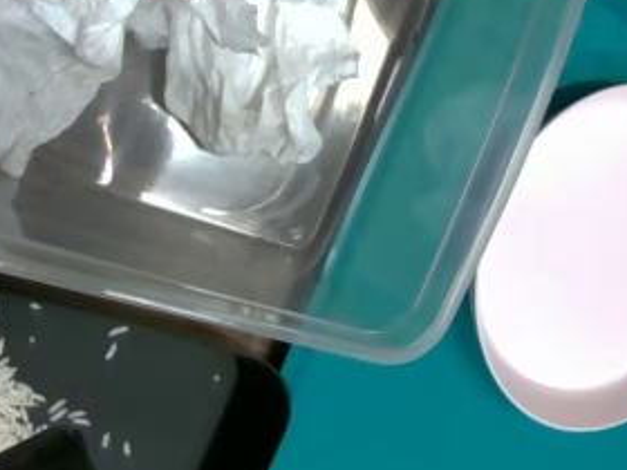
* **pixel (x=258, y=14) depth value:** 0.256 meters
* **estimated 3D distance, pixel (x=258, y=14) to pixel (x=285, y=16):** 0.011 meters
* **pixel (x=108, y=110) to pixel (x=549, y=249) straight line:** 0.223 meters
* **depth of pixel (x=108, y=110):** 0.283 meters
* **pixel (x=619, y=130) distance to camera:** 0.365 meters
